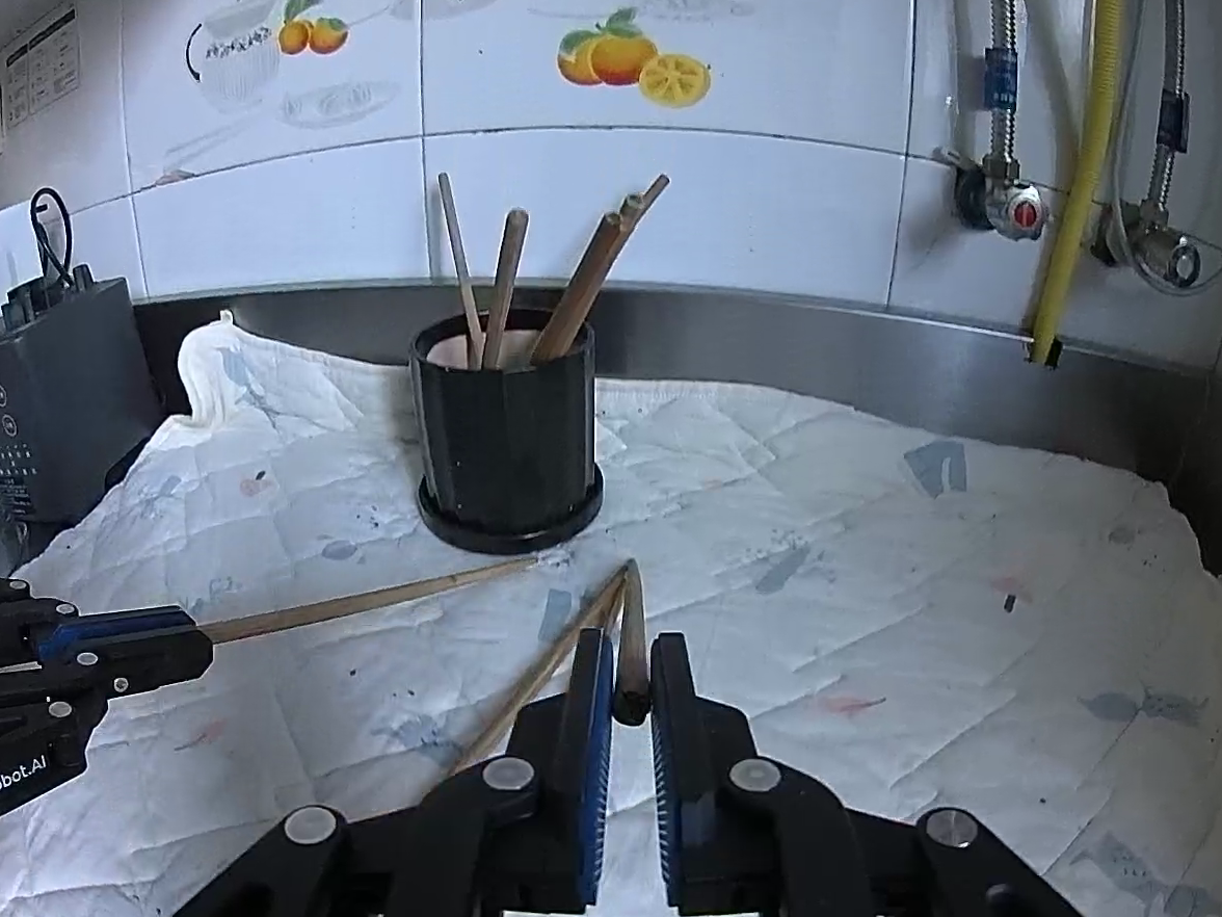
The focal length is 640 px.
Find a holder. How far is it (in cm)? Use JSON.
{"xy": [508, 427], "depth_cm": 32.0}
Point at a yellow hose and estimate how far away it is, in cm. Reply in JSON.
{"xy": [1101, 87], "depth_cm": 26.5}
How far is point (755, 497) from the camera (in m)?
0.404
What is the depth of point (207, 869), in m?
0.175
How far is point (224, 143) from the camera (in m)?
0.401
